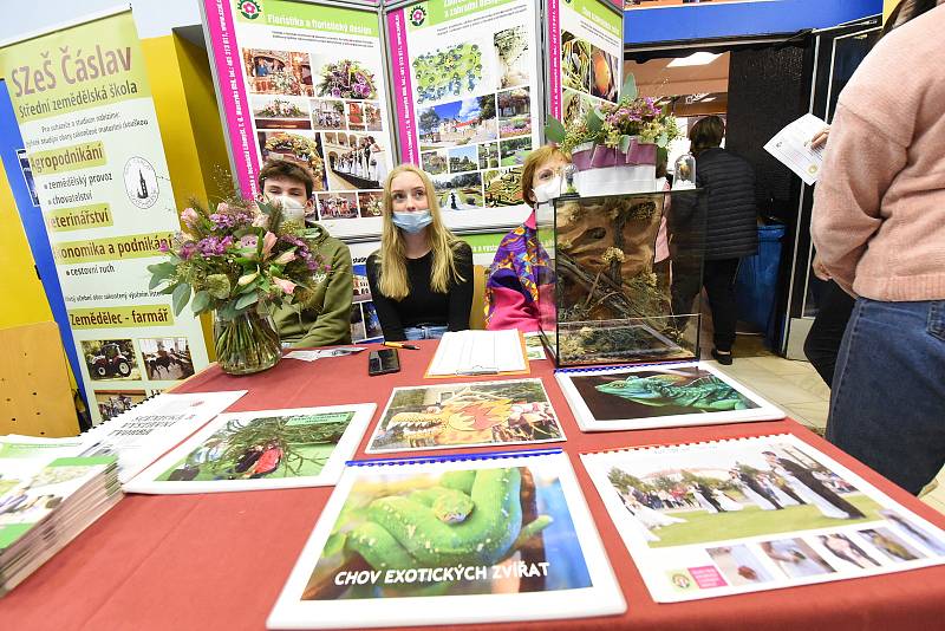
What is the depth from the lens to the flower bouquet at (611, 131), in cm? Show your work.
Edge pixels: (546, 135), (678, 135)
Actual size across the line of sight ~ 30.6 cm
Apparent size = 678 - 546 = 132 px
Focal length ~ 430 px
Distance = focal length * actual size / apparent size = 430 * 30.6 / 132 = 99.7 cm
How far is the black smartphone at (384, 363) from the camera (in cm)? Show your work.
Edge pixels: (367, 361), (400, 362)
Actual size across the line of sight ~ 9.1 cm
Apparent size = sqrt((400 - 367)**2 + (362 - 361)**2) = 33 px
Distance = focal length * actual size / apparent size = 430 * 9.1 / 33 = 118.6 cm
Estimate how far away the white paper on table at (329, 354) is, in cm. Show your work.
Edge pixels: (283, 356), (364, 350)
Actual size across the line of sight ~ 26.4 cm
Apparent size = sqrt((364 - 283)**2 + (356 - 350)**2) = 81 px
Distance = focal length * actual size / apparent size = 430 * 26.4 / 81 = 140.1 cm
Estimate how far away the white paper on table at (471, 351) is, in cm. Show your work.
Edge pixels: (427, 369), (528, 363)
Actual size across the line of sight ~ 29.5 cm
Apparent size = sqrt((528 - 427)**2 + (369 - 363)**2) = 101 px
Distance = focal length * actual size / apparent size = 430 * 29.5 / 101 = 125.6 cm
